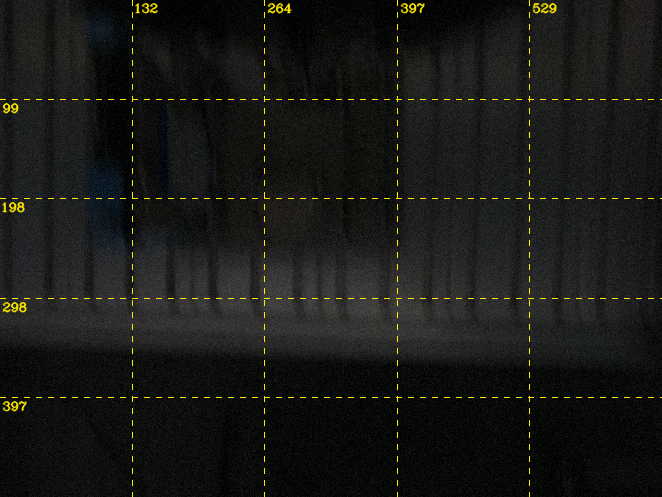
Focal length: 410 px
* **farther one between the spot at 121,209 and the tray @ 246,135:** The tray @ 246,135
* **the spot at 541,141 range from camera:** 37 centimetres
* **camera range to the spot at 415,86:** 37 centimetres
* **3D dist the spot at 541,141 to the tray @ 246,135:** 27 centimetres
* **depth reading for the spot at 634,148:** 36 centimetres
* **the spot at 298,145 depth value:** 37 centimetres
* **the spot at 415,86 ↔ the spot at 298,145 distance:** 12 centimetres
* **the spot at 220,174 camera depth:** 37 centimetres
